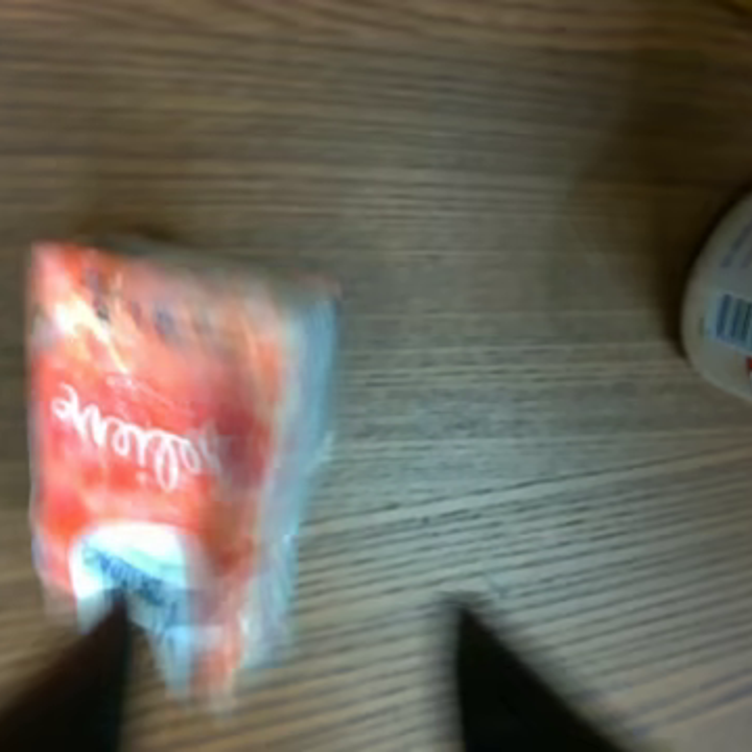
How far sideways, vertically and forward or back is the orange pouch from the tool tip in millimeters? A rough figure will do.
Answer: 15 millimeters left, 37 millimeters up and 13 millimeters forward
